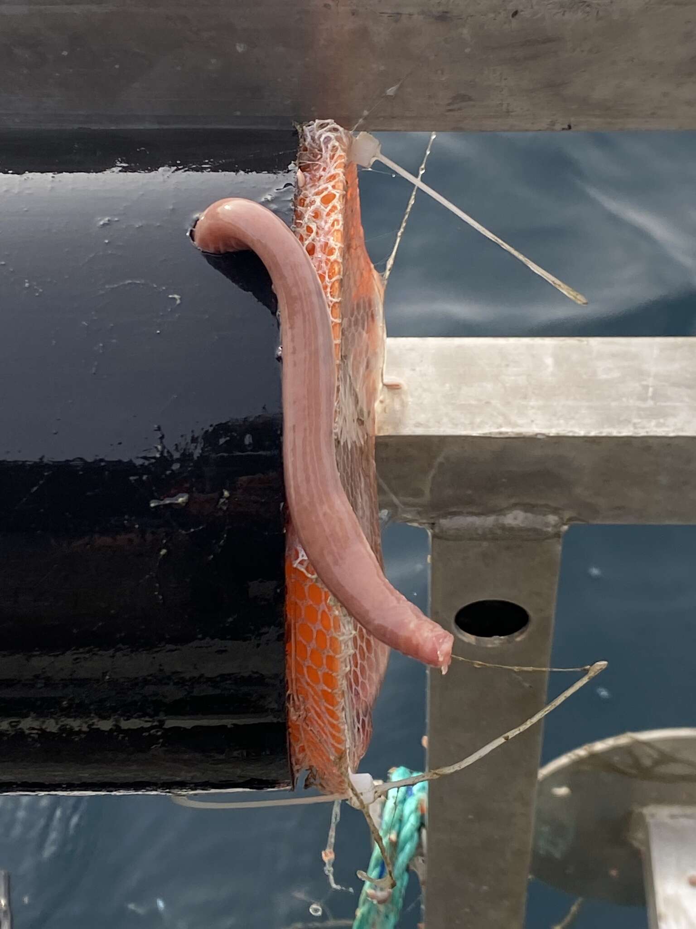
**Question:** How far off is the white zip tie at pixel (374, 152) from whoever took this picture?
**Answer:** The estimated depth of the white zip tie at pixel (374, 152) from the camera is 43.4 cm.

